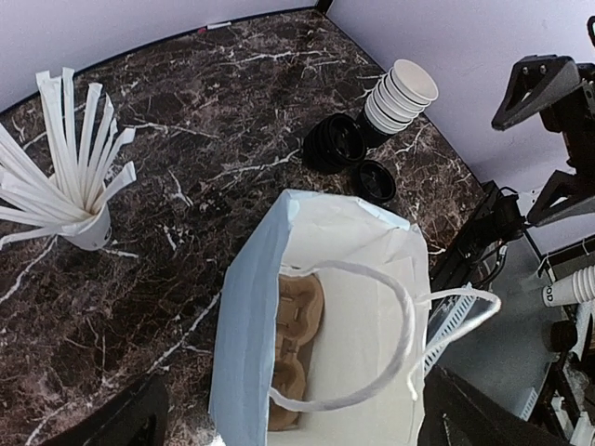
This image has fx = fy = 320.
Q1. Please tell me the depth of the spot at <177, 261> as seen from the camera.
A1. 42.9 cm

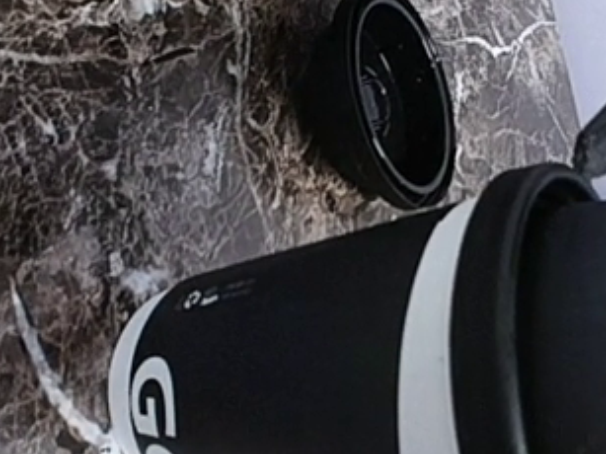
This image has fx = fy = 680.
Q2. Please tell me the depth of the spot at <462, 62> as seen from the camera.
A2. 35.1 cm

